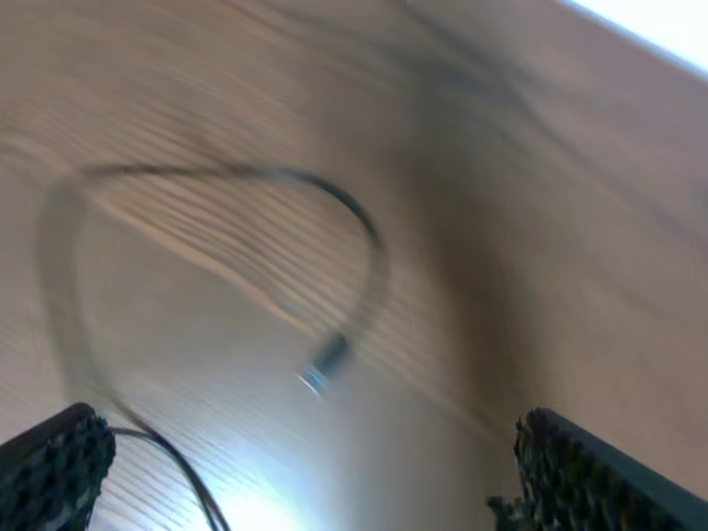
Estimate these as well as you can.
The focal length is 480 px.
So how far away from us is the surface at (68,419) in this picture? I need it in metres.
Roughly 0.081 m
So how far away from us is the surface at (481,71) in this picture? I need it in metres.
Roughly 0.407 m
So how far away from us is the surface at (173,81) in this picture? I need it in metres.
Roughly 0.382 m
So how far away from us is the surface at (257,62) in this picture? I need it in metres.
Roughly 0.391 m
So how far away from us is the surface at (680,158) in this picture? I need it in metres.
Roughly 0.409 m
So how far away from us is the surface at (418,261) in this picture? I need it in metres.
Roughly 0.376 m
